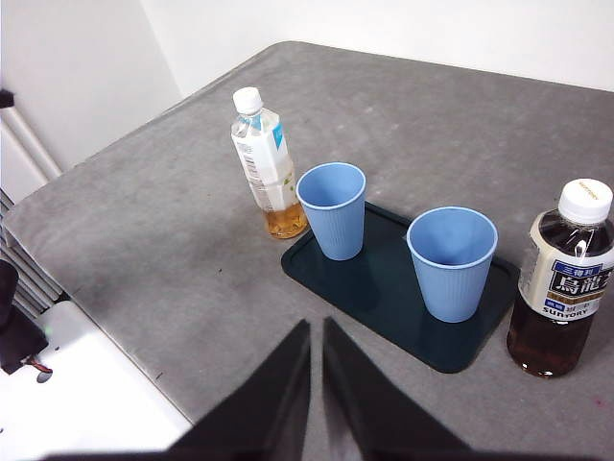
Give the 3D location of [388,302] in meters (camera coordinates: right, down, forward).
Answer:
(0.085, 0.085, 0.502)

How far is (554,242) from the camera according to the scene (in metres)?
0.316

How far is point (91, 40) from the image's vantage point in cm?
134.9

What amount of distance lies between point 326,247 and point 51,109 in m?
1.235

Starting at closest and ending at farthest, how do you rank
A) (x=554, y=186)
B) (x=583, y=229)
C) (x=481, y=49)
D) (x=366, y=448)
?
(x=366, y=448), (x=583, y=229), (x=554, y=186), (x=481, y=49)

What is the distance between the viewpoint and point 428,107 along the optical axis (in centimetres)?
77.2

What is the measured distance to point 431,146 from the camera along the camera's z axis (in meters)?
0.694

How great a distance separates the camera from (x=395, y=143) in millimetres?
718

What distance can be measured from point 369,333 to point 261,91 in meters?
0.637

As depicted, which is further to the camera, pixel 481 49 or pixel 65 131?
pixel 65 131

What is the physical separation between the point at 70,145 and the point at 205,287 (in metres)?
1.152

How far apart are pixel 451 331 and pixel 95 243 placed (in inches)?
21.45

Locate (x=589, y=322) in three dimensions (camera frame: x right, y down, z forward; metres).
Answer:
(0.228, 0.077, 0.361)

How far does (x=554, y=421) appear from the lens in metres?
0.389

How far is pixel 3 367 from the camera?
524 mm

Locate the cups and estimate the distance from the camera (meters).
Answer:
(333, 207), 0.480 meters

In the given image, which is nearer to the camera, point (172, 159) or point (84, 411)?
point (84, 411)

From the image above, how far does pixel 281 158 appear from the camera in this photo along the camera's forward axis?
51.8 cm
